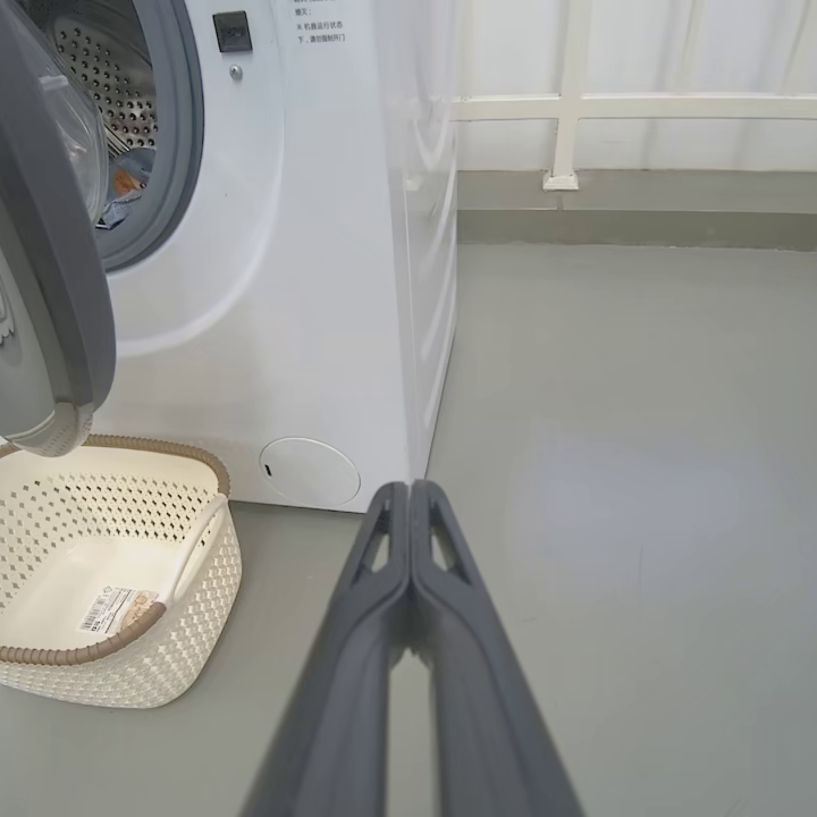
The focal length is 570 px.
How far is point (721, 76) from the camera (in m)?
1.009
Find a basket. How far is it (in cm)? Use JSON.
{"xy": [6, 655], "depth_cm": 37.2}
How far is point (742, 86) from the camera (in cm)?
101.3
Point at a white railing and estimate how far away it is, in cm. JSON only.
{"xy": [755, 109], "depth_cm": 100.3}
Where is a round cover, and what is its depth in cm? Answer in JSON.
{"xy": [311, 470], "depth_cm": 55.8}
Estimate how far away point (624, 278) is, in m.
0.999
